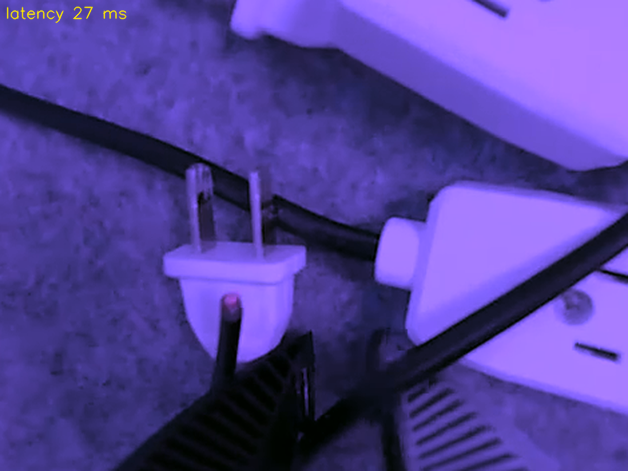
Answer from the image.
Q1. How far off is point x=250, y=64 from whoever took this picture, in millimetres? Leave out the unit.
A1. 116

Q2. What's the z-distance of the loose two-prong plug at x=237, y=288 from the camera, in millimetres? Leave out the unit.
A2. 105

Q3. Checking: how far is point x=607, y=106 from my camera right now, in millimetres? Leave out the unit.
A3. 79

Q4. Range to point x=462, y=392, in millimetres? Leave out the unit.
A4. 103

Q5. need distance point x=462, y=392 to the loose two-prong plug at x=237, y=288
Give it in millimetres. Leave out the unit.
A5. 43

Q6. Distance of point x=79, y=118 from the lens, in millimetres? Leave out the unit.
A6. 125

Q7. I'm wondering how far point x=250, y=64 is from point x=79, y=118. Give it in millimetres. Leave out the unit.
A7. 37

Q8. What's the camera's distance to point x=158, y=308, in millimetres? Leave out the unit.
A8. 133

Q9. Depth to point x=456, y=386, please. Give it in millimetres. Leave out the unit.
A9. 104

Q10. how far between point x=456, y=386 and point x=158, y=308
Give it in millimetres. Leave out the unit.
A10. 66

